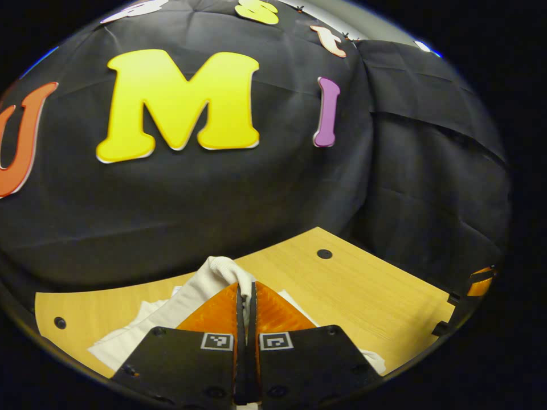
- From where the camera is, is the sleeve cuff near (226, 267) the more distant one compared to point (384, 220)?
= No
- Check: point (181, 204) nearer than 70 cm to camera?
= Yes
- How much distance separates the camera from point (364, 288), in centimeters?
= 41.3
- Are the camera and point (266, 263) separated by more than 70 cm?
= No
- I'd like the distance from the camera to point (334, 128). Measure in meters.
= 0.566
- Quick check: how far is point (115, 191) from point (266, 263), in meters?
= 0.431
